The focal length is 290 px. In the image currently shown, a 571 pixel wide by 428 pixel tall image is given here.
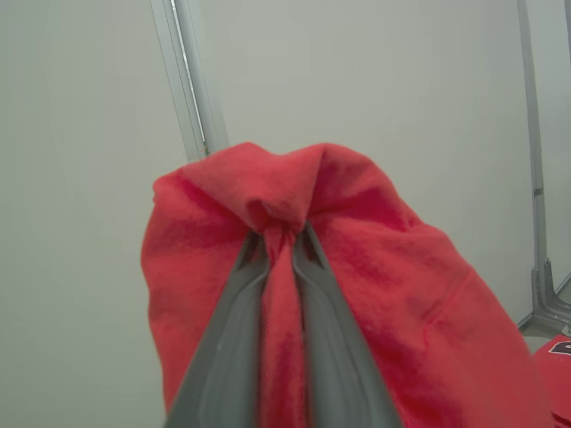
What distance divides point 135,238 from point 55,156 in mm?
144

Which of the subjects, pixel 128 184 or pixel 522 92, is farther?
pixel 522 92

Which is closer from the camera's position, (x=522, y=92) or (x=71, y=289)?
(x=71, y=289)

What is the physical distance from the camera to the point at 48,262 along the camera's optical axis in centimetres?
37.0

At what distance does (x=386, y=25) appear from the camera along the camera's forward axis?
0.579m

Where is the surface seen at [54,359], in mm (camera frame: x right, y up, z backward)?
(-304, -192, -379)

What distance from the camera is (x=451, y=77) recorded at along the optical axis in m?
0.683

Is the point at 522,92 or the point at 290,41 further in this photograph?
the point at 522,92

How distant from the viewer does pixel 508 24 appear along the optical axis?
2.584 ft

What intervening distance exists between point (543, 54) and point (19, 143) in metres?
1.247

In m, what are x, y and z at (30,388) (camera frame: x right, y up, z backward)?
(-0.330, -0.226, -0.368)

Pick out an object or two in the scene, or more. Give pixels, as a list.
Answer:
- garment [382, 289]

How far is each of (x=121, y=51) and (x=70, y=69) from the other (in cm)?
6.9

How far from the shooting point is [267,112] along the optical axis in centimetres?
47.7

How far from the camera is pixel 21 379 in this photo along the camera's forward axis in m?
0.363

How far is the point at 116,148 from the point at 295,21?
357 millimetres

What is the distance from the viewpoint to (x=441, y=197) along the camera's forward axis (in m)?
0.697

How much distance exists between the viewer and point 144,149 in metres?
0.412
